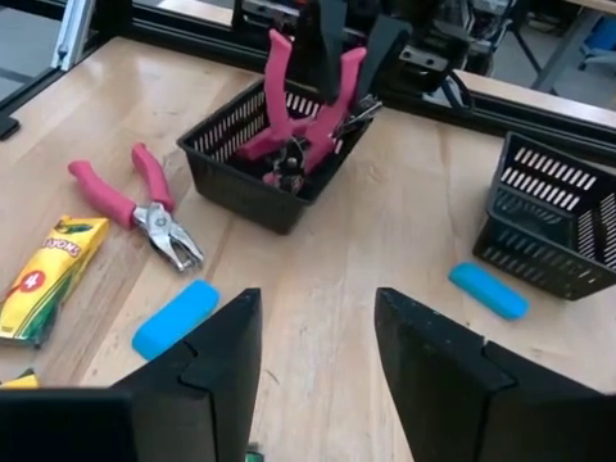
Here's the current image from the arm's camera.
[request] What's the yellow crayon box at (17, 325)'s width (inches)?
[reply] 1.2 inches
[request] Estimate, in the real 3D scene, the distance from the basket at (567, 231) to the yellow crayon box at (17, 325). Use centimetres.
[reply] 46.8 centimetres
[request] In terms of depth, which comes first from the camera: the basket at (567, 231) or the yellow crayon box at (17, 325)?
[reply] the yellow crayon box
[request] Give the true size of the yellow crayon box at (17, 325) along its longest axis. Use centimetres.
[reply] 9.3 centimetres
